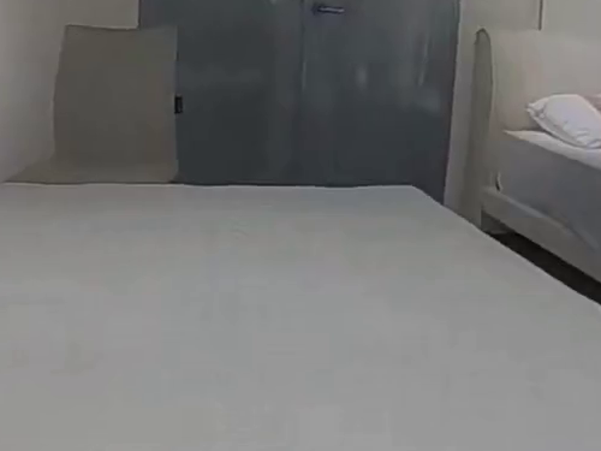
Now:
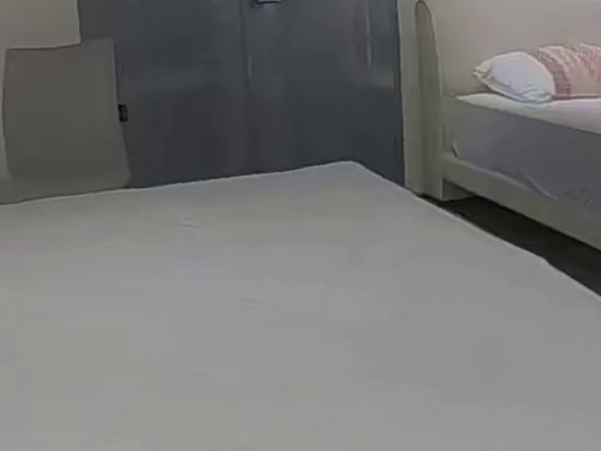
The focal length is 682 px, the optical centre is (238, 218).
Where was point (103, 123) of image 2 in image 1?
[157, 112]
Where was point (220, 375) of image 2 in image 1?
[303, 402]
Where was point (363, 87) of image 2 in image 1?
[411, 108]
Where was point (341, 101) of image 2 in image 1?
[388, 120]
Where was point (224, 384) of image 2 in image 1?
[307, 412]
